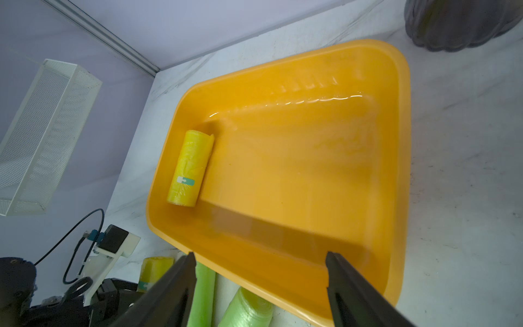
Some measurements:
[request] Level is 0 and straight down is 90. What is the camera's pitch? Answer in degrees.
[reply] 54°.
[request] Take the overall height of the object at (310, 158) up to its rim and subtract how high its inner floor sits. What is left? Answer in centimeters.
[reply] 6.7 cm.
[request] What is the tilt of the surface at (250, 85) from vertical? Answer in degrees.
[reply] 9°.
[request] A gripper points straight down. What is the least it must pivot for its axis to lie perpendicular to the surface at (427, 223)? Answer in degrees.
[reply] 0°.
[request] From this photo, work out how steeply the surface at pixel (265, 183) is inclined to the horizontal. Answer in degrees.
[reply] 0°.
